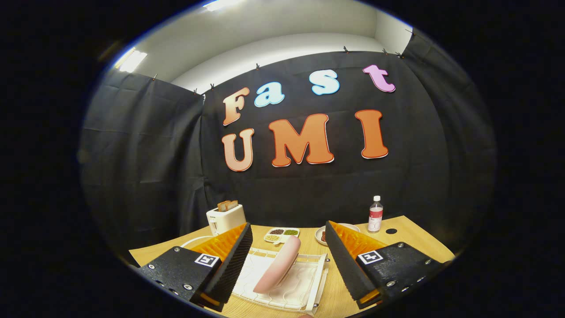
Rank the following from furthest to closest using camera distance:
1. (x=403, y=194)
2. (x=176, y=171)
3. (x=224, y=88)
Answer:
(x=224, y=88) > (x=176, y=171) > (x=403, y=194)

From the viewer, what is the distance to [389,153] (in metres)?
0.61

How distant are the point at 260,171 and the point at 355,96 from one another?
0.76m

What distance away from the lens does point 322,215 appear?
2.295 feet

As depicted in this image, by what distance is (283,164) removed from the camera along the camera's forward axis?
2.580 feet

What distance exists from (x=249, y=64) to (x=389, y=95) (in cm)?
122.4

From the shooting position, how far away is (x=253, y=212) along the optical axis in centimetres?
83.3

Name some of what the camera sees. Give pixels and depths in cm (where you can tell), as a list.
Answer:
- pale pink plate (278, 265)
- white wire dish rack (304, 291)
- small white divided dish (282, 234): 57.6 cm
- upright clear plastic bottle (375, 215)
- light wooden table (410, 236)
- white toaster (225, 218): 53.2 cm

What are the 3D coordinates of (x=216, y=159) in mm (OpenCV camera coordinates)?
(-508, -45, 961)

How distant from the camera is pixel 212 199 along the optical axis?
95.5cm

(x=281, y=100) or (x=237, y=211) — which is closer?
(x=237, y=211)

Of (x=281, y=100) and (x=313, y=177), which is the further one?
(x=281, y=100)

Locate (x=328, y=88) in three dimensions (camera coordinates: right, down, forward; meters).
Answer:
(0.256, -0.536, 0.742)

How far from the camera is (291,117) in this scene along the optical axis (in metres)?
0.79

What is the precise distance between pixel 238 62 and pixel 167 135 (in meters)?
1.08

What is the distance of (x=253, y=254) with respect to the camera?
16.13 inches

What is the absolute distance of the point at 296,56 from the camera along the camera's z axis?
87.4 cm

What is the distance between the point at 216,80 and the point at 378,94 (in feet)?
4.78
